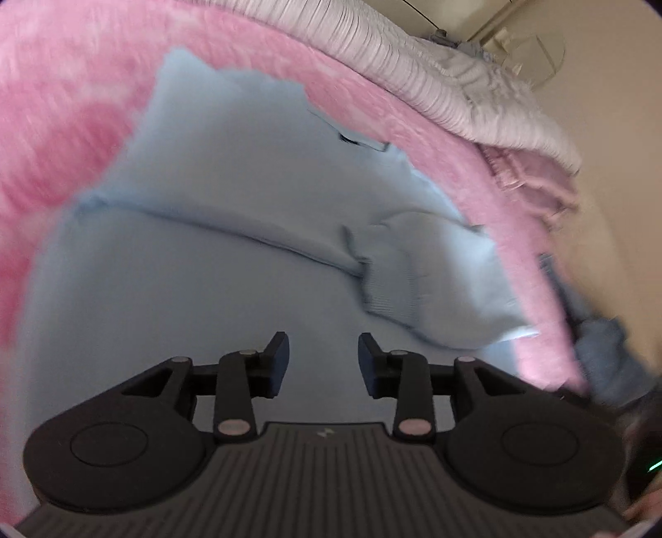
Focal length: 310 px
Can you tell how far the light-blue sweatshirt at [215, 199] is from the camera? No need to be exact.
Roughly 8 inches from the viewpoint.

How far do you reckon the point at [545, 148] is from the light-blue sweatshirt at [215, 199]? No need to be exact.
Roughly 37 inches.

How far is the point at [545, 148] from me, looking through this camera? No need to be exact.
Close to 28 inches.

